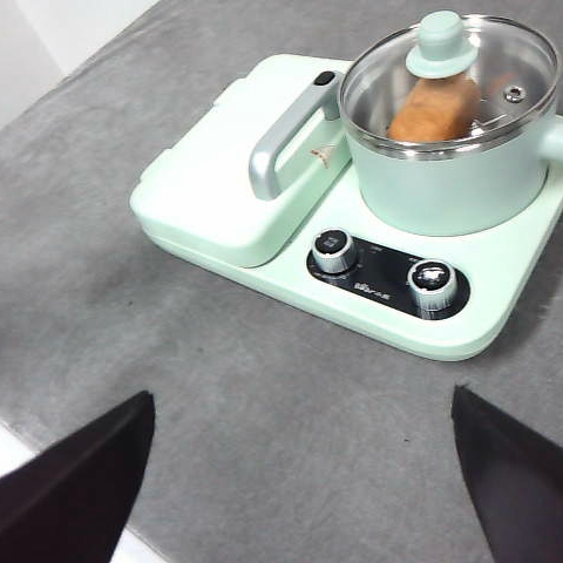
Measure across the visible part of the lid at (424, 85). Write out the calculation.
Actual span ≈ 15.1 cm
Edge pixels: (343, 85), (555, 85)
Span in pixels = 555 − 343 = 212 px
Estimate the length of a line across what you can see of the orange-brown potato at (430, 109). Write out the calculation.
Actual span ≈ 6.0 cm
Edge pixels: (395, 115), (479, 103)
Span in pixels = √((479 − 395)² + (115 − 103)²) = 85 px
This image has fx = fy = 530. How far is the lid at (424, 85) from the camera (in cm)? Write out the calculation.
Depth = focal length × actual span / span in pixels = 530 × 15.1 / 212 = 37.8 cm
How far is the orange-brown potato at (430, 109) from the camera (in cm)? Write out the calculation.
Depth = focal length × actual span / span in pixels = 530 × 6.0 / 85 = 37.4 cm
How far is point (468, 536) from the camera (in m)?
0.34
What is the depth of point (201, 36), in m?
0.87
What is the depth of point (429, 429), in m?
0.38
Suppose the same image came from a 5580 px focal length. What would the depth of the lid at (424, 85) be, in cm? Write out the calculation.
Depth = focal length × actual span / span in pixels = 5580 × 15.1 / 212 = 397.4 cm
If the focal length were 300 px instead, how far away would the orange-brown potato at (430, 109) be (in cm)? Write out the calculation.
Depth = focal length × actual span / span in pixels = 300 × 6.0 / 85 = 21.2 cm
